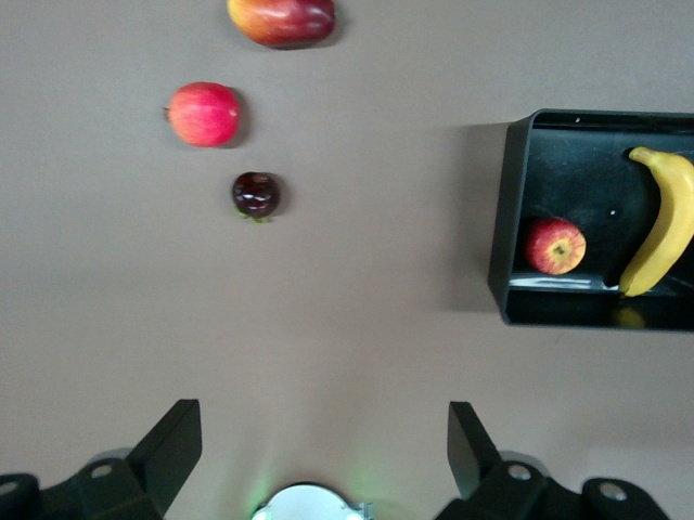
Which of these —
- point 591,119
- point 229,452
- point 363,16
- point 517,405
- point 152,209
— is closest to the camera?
point 591,119

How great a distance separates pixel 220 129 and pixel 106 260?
27.7 centimetres

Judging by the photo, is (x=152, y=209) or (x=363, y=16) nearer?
(x=363, y=16)

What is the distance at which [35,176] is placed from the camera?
57.1 cm

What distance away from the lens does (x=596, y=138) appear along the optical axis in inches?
20.57

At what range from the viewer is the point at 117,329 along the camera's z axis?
2.085ft

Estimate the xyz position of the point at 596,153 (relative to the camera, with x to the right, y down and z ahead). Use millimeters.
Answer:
(312, -141, 528)

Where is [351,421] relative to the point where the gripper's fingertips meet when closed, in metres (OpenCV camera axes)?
(0.012, 0.186, 0.498)

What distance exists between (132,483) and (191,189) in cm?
51.8

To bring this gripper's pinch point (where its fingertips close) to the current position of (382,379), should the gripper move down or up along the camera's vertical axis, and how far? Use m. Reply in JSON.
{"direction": "down", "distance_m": 0.113}

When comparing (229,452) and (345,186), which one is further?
(229,452)

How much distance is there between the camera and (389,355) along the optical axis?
625 millimetres

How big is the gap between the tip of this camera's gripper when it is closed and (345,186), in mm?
425

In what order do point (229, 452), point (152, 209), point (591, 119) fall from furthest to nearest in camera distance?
point (229, 452)
point (152, 209)
point (591, 119)

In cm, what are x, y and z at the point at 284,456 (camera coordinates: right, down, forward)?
(-10.8, 31.6, 68.9)

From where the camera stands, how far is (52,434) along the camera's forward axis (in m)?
0.699

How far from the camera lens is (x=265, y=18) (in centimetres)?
45.5

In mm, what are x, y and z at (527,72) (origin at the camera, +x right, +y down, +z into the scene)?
(214, -233, 505)

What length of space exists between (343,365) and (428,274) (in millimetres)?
190

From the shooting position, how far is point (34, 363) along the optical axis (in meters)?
0.660

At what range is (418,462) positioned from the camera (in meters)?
0.678

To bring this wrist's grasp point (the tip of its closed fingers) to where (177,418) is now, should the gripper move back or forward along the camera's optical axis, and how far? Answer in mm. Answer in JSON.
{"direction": "back", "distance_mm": 31}

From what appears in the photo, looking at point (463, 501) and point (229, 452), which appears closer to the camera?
point (463, 501)

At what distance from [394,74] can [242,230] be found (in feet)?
0.929

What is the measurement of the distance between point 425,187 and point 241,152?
0.806ft

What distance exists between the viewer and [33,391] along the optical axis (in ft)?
2.215

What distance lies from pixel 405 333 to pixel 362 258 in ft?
0.423
